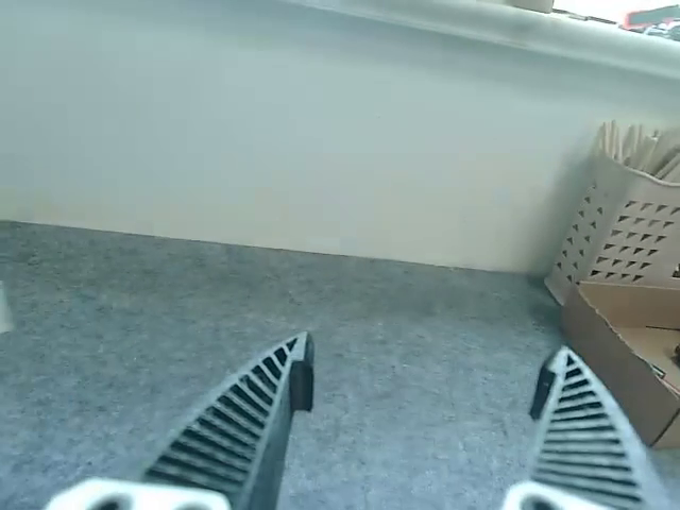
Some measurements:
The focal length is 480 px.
Give me the range from the camera to the cardboard box seen at x=622, y=340. Report lengths in centimeters. Just the number.
42.1
If I'm looking through this camera, how far away is the perforated pale basket seen at x=627, y=218? Report lengths in centimeters. Just the number.
48.8
How far into the scene is the plain pale wall seen at x=320, y=128, counting from the camera? Report lengths in centimeters. Just the number.
47.1
Is the point at x=417, y=466 further back in the scene than the point at x=279, y=288? (Y/N)
N
